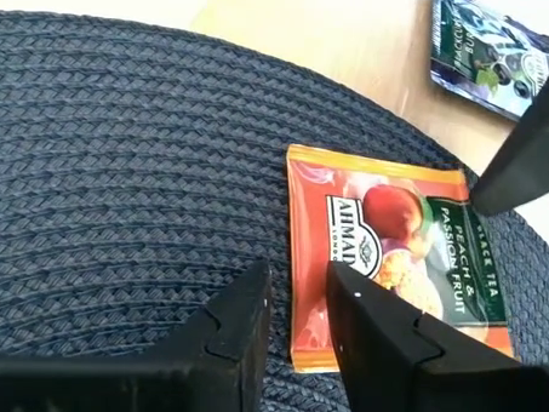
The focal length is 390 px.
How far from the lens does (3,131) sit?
0.311ft

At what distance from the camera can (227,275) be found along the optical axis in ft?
0.35

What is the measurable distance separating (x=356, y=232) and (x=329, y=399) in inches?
1.87

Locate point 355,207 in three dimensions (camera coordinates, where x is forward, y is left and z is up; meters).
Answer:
(0.119, -0.024, -0.001)

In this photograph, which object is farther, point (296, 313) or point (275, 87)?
point (275, 87)

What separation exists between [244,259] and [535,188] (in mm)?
95

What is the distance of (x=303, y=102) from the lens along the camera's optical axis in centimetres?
13.2

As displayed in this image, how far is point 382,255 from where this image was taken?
11.8 cm

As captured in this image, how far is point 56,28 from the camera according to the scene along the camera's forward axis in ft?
0.35

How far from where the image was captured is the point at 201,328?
66 millimetres

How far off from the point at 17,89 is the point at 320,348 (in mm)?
107

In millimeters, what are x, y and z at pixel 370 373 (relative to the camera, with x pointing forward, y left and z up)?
(70, -17, -30)

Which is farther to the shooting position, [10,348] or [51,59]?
[51,59]

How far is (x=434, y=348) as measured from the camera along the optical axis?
6.2 cm

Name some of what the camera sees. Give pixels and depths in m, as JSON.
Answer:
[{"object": "red peach sachet", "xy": [390, 251], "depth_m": 0.119}]

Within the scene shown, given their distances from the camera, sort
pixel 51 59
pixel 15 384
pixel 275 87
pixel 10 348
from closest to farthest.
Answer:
1. pixel 15 384
2. pixel 10 348
3. pixel 51 59
4. pixel 275 87

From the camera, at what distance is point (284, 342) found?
107 mm

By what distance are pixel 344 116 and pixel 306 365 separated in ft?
0.27
